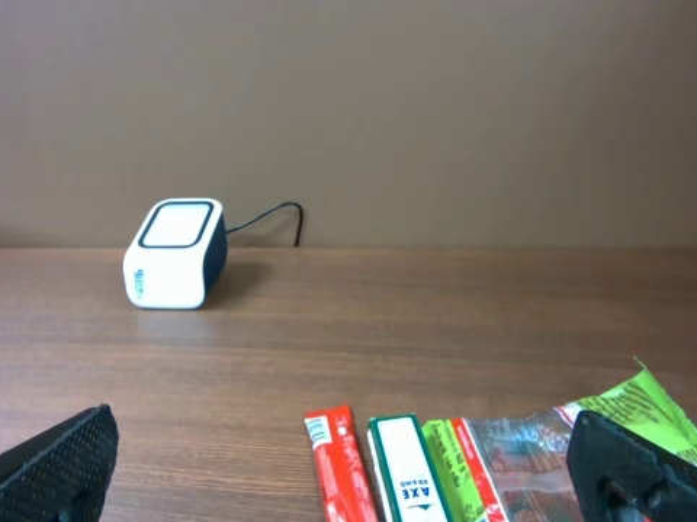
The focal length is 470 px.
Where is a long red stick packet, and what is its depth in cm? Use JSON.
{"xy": [328, 422], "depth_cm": 34.0}
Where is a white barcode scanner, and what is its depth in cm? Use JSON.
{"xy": [177, 251], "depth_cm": 49.5}
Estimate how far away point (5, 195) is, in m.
0.661
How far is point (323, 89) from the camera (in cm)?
55.6
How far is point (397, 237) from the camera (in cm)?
63.3
